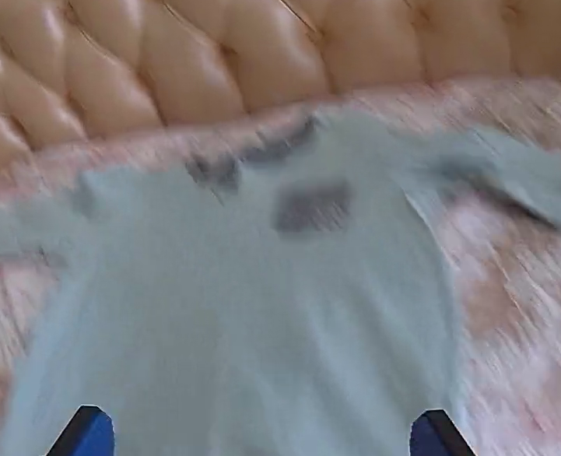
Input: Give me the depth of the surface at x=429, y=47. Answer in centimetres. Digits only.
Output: 60.0
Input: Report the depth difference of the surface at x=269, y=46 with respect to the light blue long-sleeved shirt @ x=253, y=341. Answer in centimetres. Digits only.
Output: 27.3
